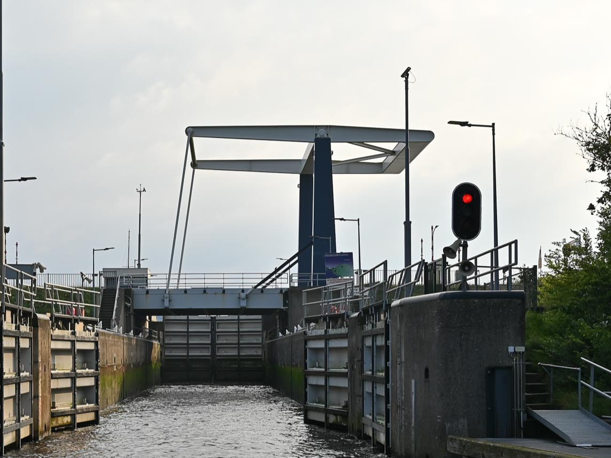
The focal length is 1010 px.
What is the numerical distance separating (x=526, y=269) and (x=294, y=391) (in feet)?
64.9

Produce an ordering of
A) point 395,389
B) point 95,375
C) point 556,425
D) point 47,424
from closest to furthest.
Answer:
point 556,425 → point 395,389 → point 47,424 → point 95,375

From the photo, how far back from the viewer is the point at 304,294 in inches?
1750

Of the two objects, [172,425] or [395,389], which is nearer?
[395,389]

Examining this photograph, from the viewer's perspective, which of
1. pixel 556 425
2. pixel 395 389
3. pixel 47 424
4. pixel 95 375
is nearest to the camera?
pixel 556 425

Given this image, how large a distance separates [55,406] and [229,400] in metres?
20.1

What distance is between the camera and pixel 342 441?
1116 inches

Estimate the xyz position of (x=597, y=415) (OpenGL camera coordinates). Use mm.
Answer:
(5933, -3890, -21392)

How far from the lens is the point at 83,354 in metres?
34.8

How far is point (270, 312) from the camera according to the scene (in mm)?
74390

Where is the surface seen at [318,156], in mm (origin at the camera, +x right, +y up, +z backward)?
(603, 4146, -61098)

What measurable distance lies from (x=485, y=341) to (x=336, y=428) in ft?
42.2

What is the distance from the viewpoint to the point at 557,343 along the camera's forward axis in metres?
27.7

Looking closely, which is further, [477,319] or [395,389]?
[395,389]

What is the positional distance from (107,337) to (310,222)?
26100mm

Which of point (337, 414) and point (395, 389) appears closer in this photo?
point (395, 389)

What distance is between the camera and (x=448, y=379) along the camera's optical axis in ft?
65.2

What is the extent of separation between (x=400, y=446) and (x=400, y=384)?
4.53 feet

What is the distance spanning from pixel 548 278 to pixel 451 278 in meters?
17.3

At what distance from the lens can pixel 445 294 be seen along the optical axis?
1972cm

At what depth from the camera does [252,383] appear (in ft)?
248

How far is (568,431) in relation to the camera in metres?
18.4

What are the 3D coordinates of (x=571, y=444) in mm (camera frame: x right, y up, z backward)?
(4499, -3719, -17663)
